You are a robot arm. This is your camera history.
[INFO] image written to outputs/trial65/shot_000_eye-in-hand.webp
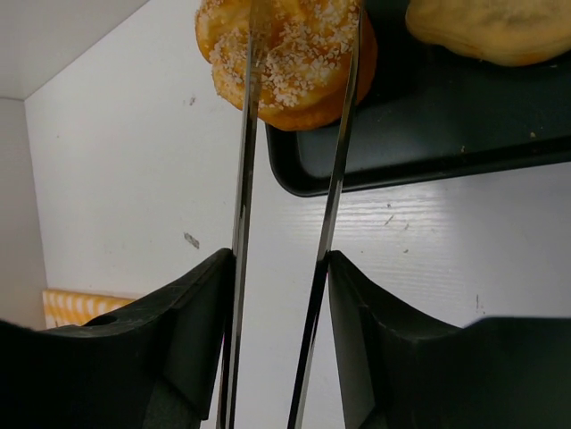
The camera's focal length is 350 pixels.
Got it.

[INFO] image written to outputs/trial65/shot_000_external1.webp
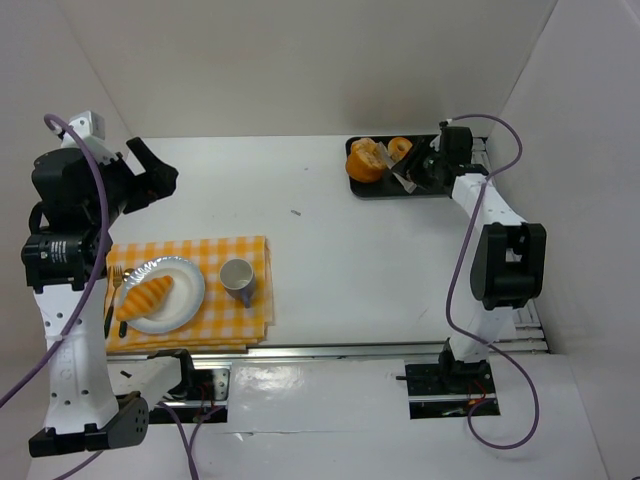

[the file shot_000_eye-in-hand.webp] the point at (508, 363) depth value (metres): 0.031
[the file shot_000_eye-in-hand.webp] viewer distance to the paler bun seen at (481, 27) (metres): 0.191
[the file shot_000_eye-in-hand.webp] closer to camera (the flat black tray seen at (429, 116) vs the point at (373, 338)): point at (373, 338)
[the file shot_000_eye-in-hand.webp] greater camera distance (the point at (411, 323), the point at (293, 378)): point at (293, 378)
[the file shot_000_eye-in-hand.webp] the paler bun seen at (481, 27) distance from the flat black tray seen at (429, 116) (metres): 0.066
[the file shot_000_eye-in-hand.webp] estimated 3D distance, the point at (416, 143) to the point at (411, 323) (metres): 0.207
